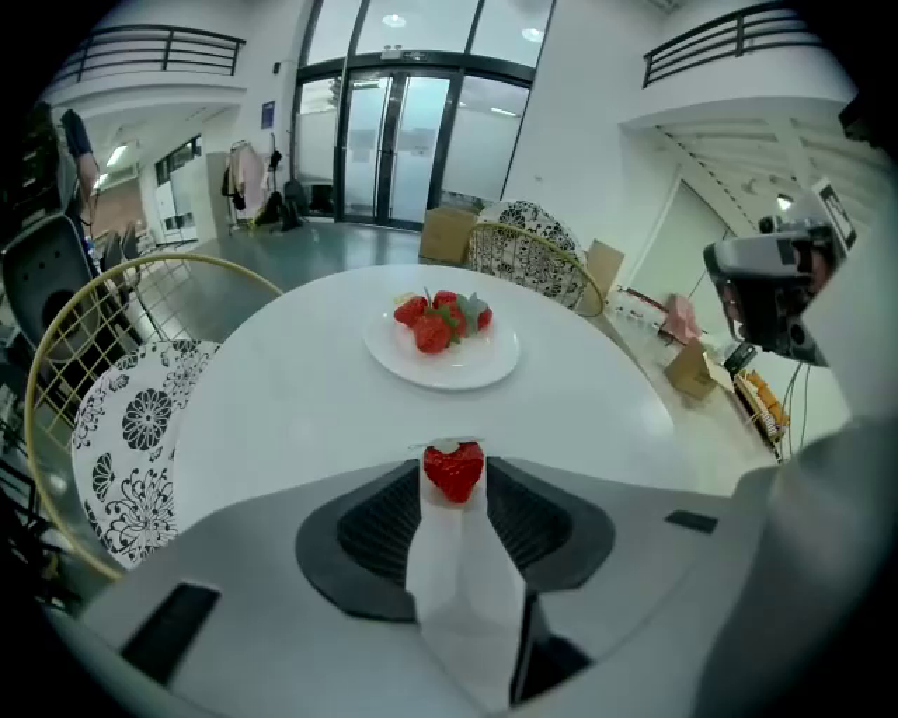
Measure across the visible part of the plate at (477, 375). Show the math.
True size ≈ 13.7 cm
Opposite edges: (365, 346), (518, 357)
Size in the image = sqrt((518 - 365)^2 + (357 - 346)^2) = 153 px
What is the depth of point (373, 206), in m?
2.81
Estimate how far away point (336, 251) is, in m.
2.20
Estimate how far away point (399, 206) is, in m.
2.83
